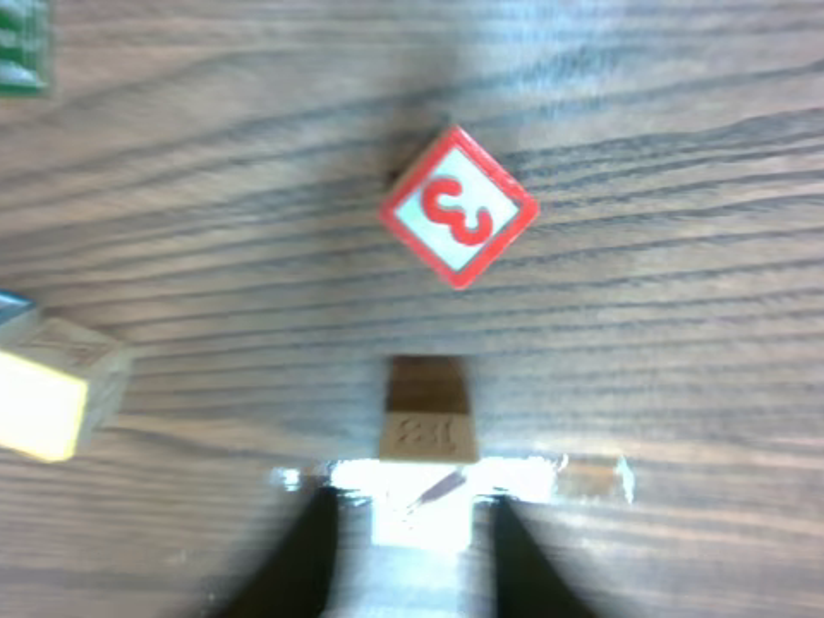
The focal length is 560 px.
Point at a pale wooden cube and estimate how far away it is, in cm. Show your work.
Pixel: (55, 375)
Edge pixels: (29, 453), (74, 326)
Span in pixels = sqrt((74 - 29)^2 + (453 - 326)^2) = 135 px
True span ≈ 4.2 cm
Distance = focal length * true span / span in pixels = 560 * 4.2 / 135 = 17.4 cm
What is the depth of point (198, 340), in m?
0.19
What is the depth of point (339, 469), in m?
0.20
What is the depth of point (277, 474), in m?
0.20
